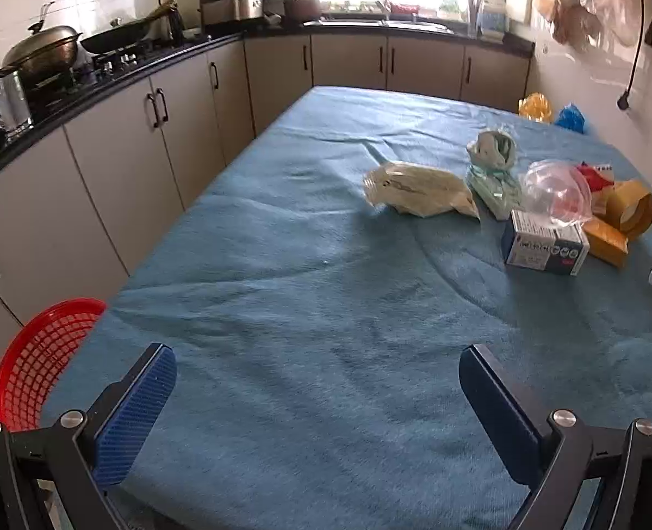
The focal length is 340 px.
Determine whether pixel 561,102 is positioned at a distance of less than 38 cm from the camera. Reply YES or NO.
NO

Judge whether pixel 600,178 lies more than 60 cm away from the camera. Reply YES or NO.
NO

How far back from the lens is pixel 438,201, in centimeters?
About 30.1 cm

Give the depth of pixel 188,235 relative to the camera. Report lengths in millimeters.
About 282 mm

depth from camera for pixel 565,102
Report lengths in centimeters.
About 88.6 cm

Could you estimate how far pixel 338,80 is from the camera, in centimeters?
About 145.4 cm

